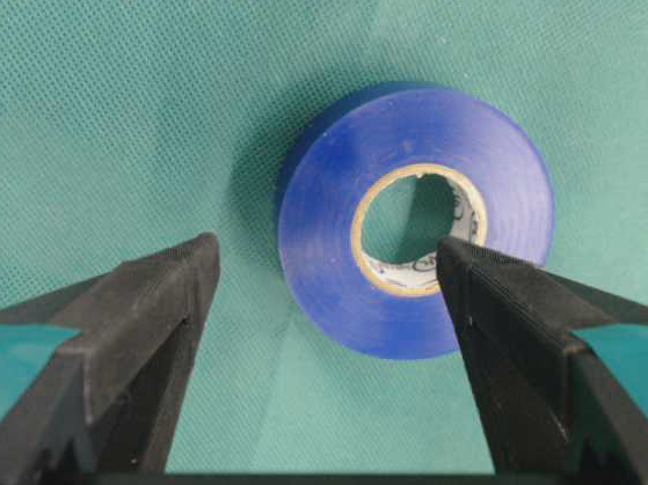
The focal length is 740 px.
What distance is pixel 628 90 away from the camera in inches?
8.31

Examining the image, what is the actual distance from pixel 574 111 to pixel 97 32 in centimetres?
13.2

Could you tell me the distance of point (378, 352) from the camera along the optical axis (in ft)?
0.666

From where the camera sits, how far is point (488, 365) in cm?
13.5

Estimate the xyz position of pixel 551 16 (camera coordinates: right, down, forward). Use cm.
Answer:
(6.2, -6.2, 20.0)

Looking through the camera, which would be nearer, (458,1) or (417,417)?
(458,1)

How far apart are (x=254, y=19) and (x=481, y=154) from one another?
0.068 m

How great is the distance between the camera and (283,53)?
0.625 ft

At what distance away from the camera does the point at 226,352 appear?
21.5 centimetres

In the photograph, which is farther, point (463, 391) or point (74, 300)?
point (463, 391)

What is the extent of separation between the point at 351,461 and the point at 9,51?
0.511 ft

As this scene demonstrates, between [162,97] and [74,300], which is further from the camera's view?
[162,97]

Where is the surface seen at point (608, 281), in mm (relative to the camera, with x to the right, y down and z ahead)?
(88, 12, 230)

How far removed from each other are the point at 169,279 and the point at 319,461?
11.8 centimetres

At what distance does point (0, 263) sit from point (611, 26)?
7.04 inches

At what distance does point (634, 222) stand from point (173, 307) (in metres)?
0.153

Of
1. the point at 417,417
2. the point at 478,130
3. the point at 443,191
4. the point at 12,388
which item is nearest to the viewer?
the point at 12,388

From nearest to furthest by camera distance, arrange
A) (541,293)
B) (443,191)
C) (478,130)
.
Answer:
1. (541,293)
2. (478,130)
3. (443,191)

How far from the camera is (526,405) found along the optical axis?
0.414 feet

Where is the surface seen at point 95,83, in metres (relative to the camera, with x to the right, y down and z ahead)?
(-0.058, -0.040, 0.185)

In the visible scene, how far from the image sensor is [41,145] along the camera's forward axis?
187mm

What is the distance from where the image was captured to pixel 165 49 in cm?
18.5

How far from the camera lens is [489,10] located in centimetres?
19.7
